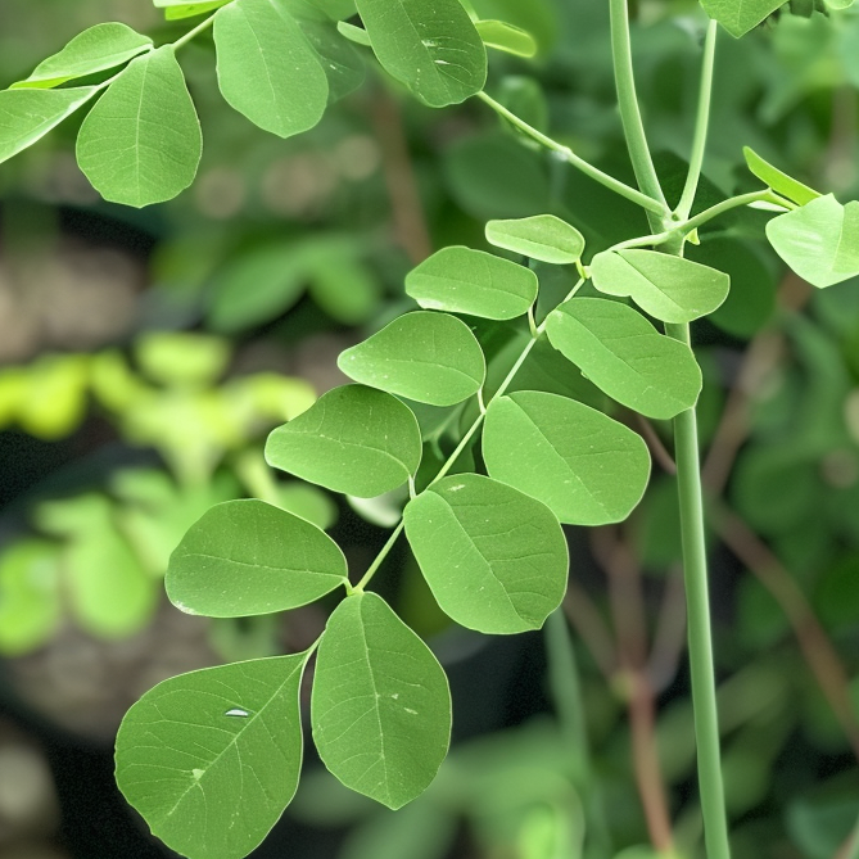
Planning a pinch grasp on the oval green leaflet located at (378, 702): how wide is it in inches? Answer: around 0.6 in
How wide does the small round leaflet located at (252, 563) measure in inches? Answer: around 0.5 in
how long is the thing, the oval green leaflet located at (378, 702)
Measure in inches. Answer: around 0.9 in
